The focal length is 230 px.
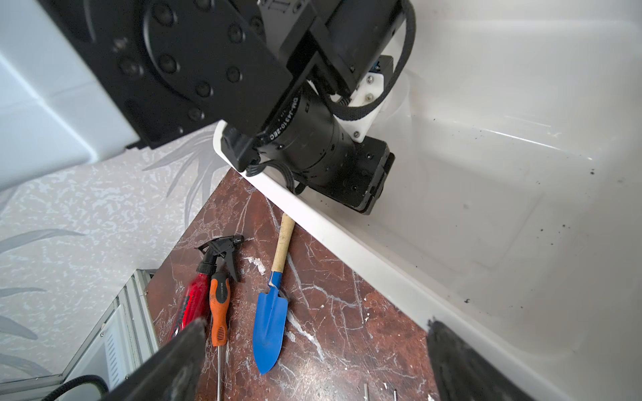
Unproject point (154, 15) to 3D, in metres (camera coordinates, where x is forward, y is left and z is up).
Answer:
(0.071, 0.049, 0.055)

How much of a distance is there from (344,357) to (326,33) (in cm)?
29.5

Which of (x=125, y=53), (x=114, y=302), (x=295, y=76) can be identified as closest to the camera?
(x=125, y=53)

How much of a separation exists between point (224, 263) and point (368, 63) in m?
0.364

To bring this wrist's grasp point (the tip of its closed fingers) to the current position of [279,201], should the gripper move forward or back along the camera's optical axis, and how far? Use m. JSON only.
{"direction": "forward", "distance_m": 0.075}

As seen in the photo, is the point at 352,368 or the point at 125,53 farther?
the point at 352,368

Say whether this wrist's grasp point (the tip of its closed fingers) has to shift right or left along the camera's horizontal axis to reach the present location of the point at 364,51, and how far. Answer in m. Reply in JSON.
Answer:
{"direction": "right", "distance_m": 0.032}

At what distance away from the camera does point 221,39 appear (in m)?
0.082

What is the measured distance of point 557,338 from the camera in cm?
19.2

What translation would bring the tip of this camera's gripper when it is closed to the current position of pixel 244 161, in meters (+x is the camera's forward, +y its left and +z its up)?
(0.045, 0.041, 0.074)

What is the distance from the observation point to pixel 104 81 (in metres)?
0.073

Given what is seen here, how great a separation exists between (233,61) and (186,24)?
0.018 meters

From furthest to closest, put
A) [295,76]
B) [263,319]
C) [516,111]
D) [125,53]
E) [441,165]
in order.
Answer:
1. [263,319]
2. [441,165]
3. [516,111]
4. [295,76]
5. [125,53]

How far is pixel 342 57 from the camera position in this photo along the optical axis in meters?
0.131

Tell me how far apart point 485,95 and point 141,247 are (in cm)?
67.7

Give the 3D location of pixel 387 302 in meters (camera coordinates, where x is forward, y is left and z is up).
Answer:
(0.265, -0.088, -0.110)

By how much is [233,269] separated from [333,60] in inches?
13.41

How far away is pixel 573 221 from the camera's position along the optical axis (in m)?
0.212

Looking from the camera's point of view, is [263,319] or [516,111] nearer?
[516,111]

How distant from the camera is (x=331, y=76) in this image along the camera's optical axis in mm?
137

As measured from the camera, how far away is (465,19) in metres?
0.198

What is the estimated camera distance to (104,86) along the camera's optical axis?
7.4cm

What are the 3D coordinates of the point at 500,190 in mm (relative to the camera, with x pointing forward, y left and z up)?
(248, -206, 12)

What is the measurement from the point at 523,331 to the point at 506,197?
0.122 metres

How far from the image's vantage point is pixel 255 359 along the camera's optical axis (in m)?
0.315

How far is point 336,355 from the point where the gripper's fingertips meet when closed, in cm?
21.6

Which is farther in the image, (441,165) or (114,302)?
(114,302)
